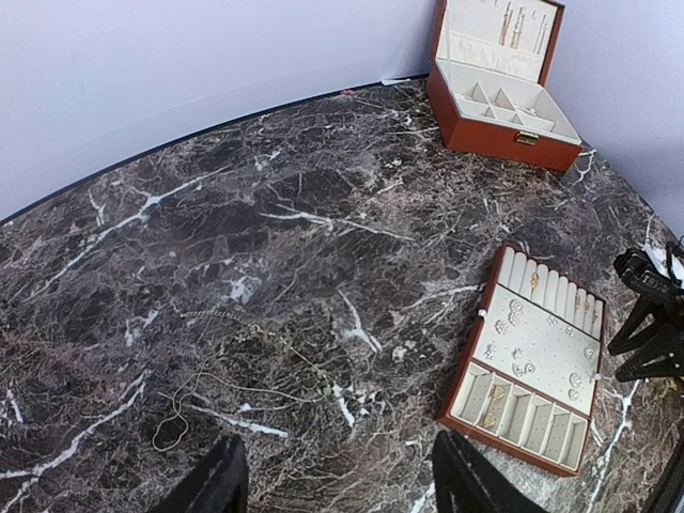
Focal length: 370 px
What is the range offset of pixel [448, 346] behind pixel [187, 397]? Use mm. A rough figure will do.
52 millimetres
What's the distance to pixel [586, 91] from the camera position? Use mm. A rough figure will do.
603 millimetres
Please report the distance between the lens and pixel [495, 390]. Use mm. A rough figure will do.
299 millimetres
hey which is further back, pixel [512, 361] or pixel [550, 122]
pixel [550, 122]
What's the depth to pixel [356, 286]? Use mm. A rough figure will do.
358 millimetres
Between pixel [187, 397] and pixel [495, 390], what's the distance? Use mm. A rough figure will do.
273 millimetres
